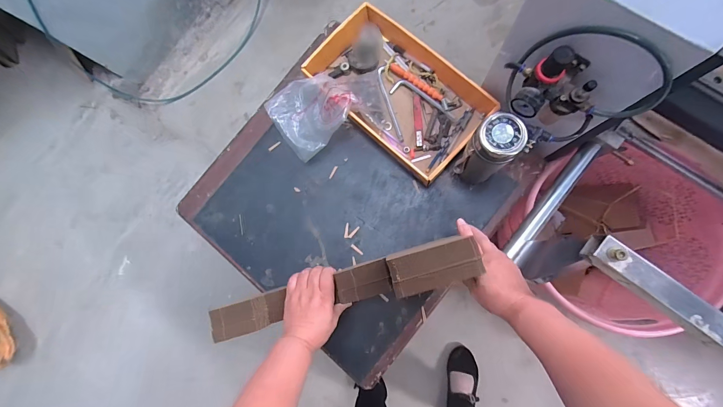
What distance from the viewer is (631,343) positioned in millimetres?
898

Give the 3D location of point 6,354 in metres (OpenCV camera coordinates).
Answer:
(-1.497, 0.636, 1.313)

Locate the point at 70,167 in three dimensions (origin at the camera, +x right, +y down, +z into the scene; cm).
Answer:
(-122.6, -15.0, 131.2)

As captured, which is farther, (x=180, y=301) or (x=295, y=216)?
(x=180, y=301)

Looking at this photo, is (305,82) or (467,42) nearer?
(305,82)

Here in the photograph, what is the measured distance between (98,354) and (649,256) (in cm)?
189.7

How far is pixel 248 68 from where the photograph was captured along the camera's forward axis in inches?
50.10

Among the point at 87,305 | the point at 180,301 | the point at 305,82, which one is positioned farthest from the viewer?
the point at 87,305

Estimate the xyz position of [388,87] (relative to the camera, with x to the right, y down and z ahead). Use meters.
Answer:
(0.059, -0.252, 0.676)

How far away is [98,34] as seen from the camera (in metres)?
1.074

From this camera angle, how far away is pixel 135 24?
1137mm

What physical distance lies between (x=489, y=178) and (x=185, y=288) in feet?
3.703

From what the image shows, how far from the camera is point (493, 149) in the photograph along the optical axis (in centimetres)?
44.9

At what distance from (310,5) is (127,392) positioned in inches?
64.64

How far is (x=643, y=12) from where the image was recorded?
13.31 inches

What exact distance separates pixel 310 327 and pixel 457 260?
8.96 inches

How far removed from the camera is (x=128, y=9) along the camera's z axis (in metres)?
1.093

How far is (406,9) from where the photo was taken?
1.143 meters

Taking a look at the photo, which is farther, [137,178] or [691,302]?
[137,178]

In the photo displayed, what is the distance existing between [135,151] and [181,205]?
0.740m

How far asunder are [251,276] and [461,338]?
74.6 centimetres

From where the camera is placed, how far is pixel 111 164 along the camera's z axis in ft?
4.179

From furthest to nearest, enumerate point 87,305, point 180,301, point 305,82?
point 87,305
point 180,301
point 305,82
